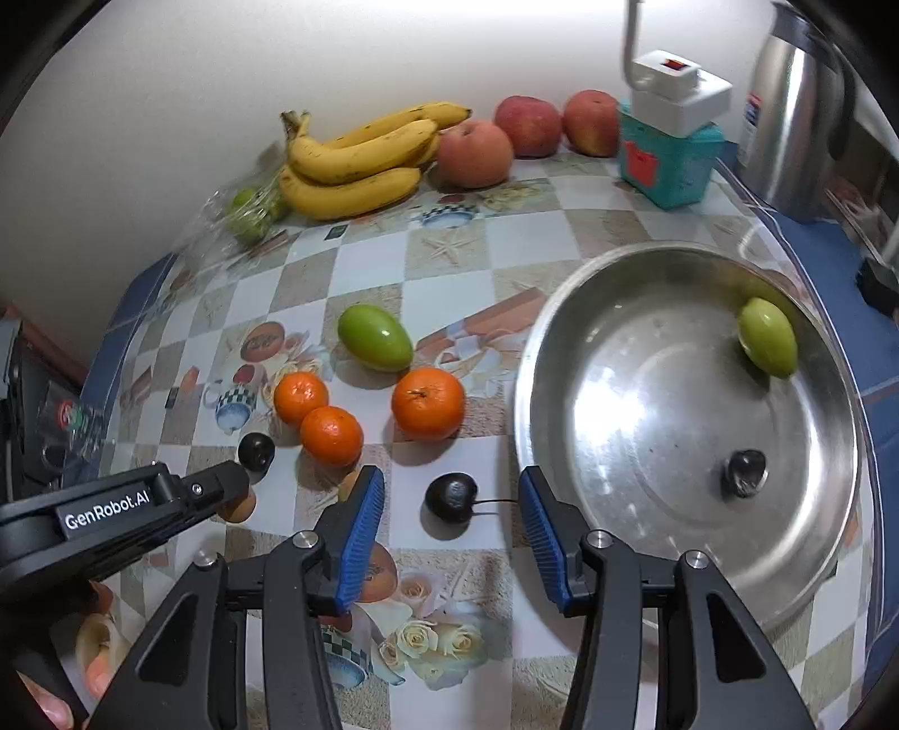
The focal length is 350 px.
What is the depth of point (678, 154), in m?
0.176
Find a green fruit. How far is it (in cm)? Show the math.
Location: (369, 331)
Edge pixels: (359, 359), (393, 317)
Size in pixels = √((393 - 359)² + (359 - 317)²) = 54 px
Actual size ≈ 3.3 cm
Distance = focal length · actual size / size in pixels = 350 · 3.3 / 54 = 21.4 cm
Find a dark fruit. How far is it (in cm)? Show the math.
Location: (450, 495)
Edge pixels: (445, 521), (455, 472)
Size in pixels = √((455 - 445)² + (521 - 472)²) = 50 px
Actual size ≈ 2.4 cm
Distance = focal length · actual size / size in pixels = 350 · 2.4 / 50 = 16.8 cm
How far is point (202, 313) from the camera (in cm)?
31.1
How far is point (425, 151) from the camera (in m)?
0.287
